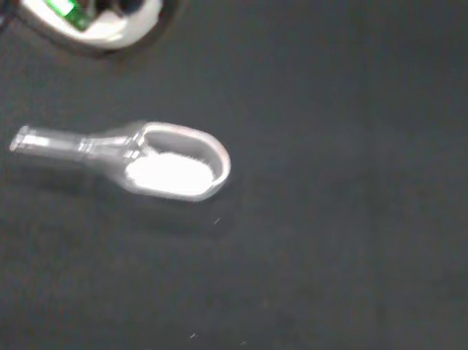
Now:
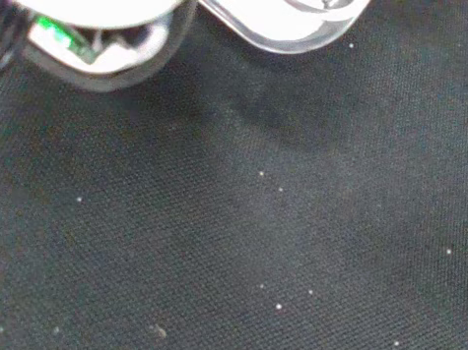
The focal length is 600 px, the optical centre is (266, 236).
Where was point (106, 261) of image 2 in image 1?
[122, 329]
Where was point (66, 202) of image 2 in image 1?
[103, 309]
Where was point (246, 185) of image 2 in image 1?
[174, 291]
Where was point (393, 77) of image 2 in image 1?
[237, 231]
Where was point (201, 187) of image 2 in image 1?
[155, 294]
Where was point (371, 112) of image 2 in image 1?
[227, 249]
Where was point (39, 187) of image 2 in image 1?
[93, 305]
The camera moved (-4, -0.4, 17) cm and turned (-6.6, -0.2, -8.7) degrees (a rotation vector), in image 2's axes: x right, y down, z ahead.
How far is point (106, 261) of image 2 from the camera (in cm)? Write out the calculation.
In image 1: (122, 329)
Lens distortion: small
Corrected for the turn = (122, 329) rotated by (6.6, 0.2, 8.7) degrees = (118, 237)
Shift in y = 237 − 261 = -24 px
Pixels from centre = 237 − 236 = 1 px
Depth = (focal length × move down − pixels from centre × move ahead) ÷ shift = (600 × (-0.4) − 1 × 17) ÷ (-24) = (-240 − 17) ÷ (-24) = -257 ÷ (-24) = 10.7 cm
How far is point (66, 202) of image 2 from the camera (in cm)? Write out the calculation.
In image 1: (103, 309)
Lens distortion: small
Corrected for the turn = (103, 309) rotated by (6.6, 0.2, 8.7) degrees = (102, 215)
Shift in x = 102 − 66 = 36 px
Pixels from centre = 102 − 266 = -164 px
Depth = (focal length × move right − pixels from centre × move ahead) ÷ shift = (600 × (-4) − (-164) × 17) ÷ 36 = (-2400 − (-2788)) ÷ 36 = 388 ÷ 36 = 10.8 cm
